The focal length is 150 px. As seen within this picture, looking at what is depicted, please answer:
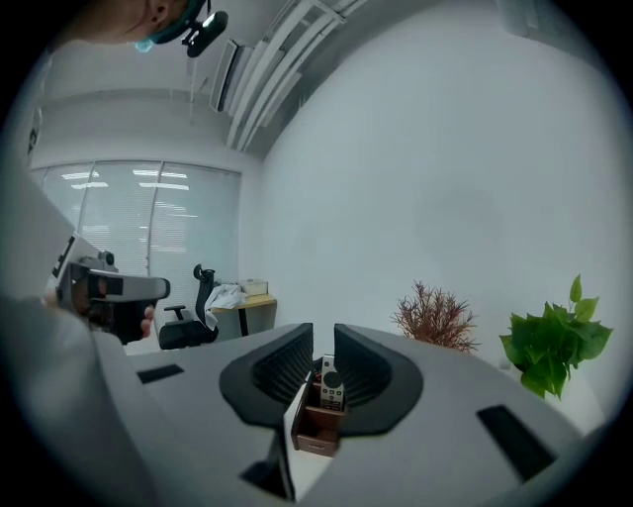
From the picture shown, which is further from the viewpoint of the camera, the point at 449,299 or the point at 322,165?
the point at 322,165

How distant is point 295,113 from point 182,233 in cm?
184.0

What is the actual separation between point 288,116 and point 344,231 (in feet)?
5.91

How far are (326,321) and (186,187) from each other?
213.6 cm

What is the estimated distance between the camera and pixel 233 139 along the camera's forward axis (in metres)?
1.58

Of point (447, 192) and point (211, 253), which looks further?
point (211, 253)

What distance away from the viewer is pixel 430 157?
15.67 inches

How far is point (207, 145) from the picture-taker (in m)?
1.50

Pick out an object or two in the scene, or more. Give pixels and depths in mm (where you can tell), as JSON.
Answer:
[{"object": "box", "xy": [316, 427]}, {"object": "remote", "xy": [328, 383], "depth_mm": 223}]

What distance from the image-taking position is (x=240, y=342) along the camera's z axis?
66 mm

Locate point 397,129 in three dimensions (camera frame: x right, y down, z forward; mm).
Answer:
(322, -516, 481)

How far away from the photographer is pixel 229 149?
1.71m

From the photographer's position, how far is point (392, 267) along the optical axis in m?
0.53

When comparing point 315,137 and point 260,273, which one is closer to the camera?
point 315,137

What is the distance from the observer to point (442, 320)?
0.31 metres

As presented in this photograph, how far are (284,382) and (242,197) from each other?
86.05 inches

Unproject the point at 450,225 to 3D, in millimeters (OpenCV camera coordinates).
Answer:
(397, -83, 369)

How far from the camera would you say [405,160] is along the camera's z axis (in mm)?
473
